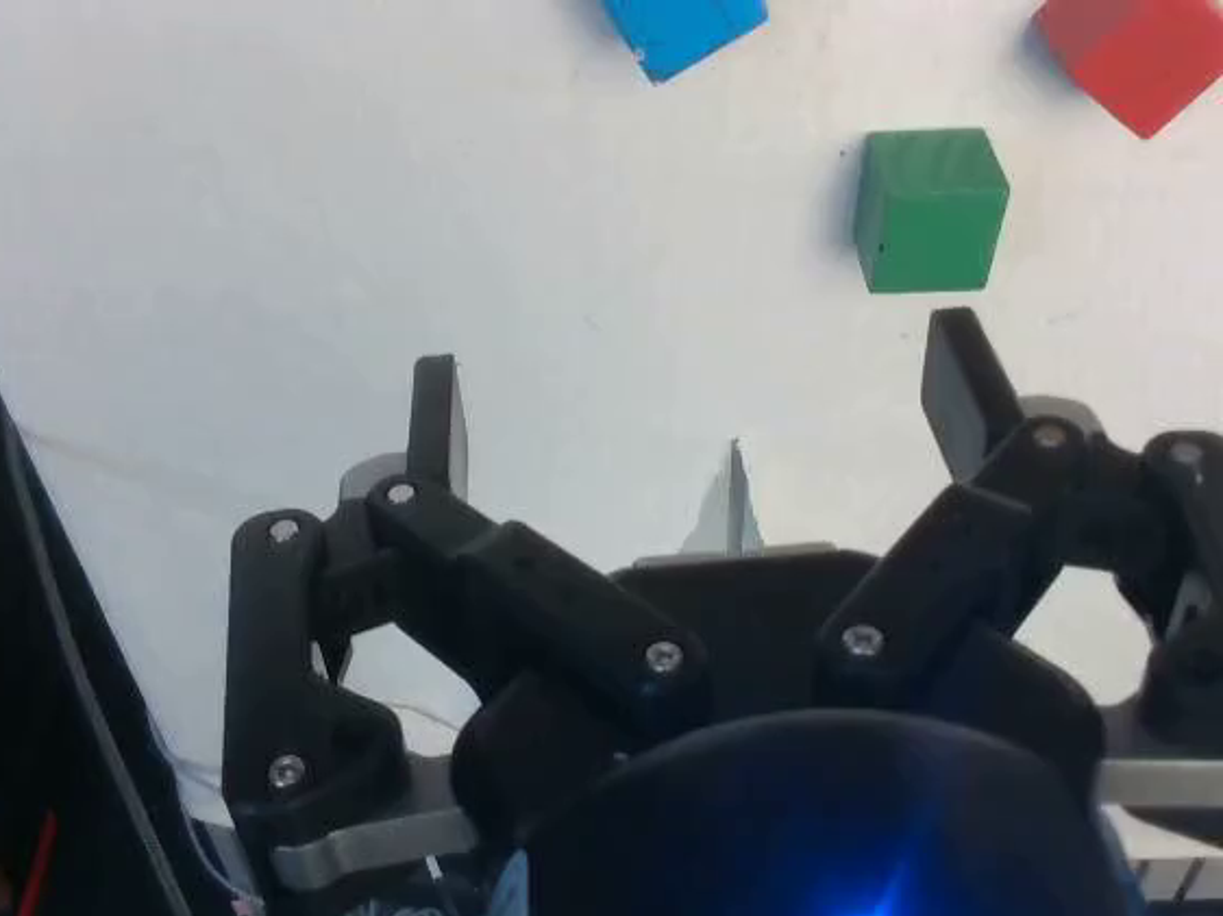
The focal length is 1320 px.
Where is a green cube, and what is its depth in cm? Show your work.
Location: (934, 190)
Endpoints: (932, 131), (932, 290)
Apparent size = 290 - 131 = 159 px
True size ≈ 6.5 cm
Distance = focal length × true size / apparent size = 1320 × 6.5 / 159 = 54.0 cm
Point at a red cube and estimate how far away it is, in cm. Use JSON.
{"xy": [1143, 55], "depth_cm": 49.1}
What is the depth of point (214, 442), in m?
0.71
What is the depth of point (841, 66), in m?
0.55
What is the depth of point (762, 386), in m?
0.67
